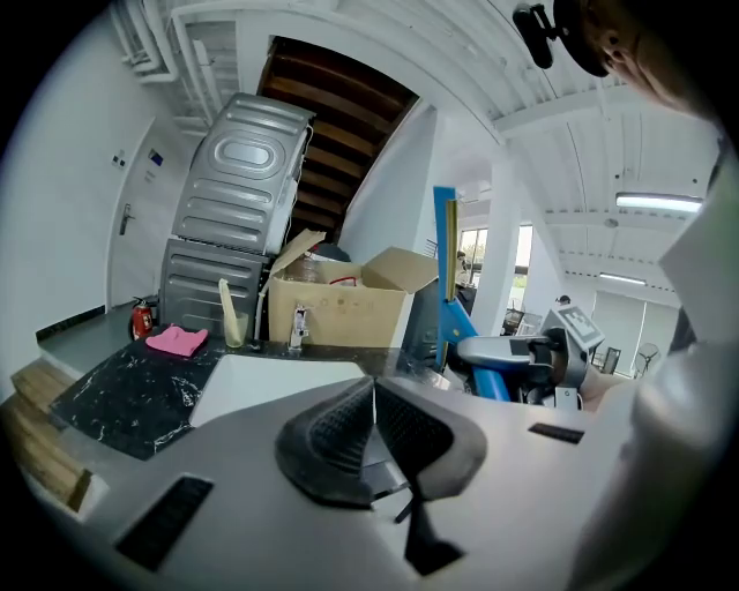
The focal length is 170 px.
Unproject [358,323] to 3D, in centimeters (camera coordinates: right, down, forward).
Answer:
(-4.3, 12.4, 69.5)

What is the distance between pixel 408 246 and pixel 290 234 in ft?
6.702

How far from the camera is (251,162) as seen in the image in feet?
1.995

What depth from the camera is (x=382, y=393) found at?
0.095 metres

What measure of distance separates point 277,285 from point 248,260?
12.05 inches

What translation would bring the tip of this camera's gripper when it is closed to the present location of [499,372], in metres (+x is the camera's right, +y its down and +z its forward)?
(0.128, 0.029, 0.038)

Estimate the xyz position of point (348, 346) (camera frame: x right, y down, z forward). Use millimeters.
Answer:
(-88, 227, 713)

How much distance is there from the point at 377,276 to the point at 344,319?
17.10 inches

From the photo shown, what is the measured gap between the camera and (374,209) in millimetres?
1644

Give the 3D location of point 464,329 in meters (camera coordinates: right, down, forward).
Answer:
(0.115, 0.044, 0.192)

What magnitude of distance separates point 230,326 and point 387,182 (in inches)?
65.68

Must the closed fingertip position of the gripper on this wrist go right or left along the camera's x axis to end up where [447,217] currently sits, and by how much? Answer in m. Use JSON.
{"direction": "right", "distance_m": 0.056}

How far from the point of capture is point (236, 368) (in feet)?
1.226

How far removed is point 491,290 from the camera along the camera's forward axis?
131.8 centimetres

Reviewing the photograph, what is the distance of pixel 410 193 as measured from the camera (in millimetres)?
1146

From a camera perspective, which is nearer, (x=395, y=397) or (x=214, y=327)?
(x=395, y=397)

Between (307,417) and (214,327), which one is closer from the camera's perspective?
(307,417)

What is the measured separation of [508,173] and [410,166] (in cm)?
102.6

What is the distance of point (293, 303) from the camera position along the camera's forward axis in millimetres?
588

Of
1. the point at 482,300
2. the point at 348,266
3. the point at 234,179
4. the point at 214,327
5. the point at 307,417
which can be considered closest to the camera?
the point at 307,417

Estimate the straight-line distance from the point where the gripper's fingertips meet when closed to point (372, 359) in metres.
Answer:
0.580

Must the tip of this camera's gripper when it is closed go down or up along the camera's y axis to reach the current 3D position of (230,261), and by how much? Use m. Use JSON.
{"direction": "up", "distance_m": 0.198}

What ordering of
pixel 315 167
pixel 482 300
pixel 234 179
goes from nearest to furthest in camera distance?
pixel 234 179 → pixel 482 300 → pixel 315 167

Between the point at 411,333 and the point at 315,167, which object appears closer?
the point at 411,333

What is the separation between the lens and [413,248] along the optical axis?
104.3 centimetres

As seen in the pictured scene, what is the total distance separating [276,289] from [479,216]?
6.400 metres

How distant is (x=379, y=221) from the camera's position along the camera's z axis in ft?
4.923
